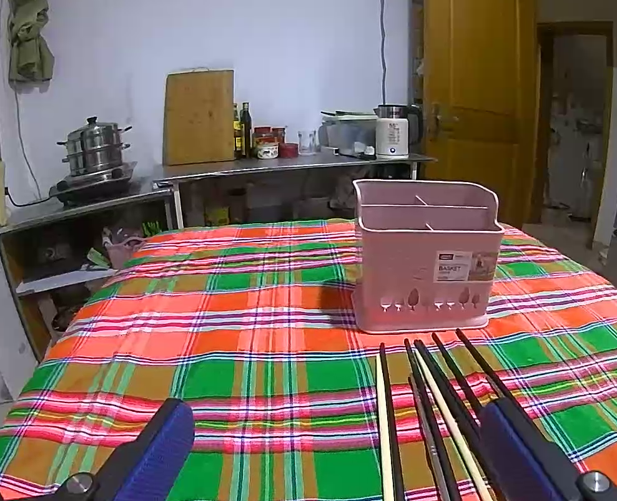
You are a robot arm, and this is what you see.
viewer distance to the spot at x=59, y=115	1.431 m
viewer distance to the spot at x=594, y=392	0.262 m
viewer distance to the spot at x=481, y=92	1.735 m
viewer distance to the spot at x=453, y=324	0.381 m
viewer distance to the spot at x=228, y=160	1.709 m
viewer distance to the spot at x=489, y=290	0.372 m
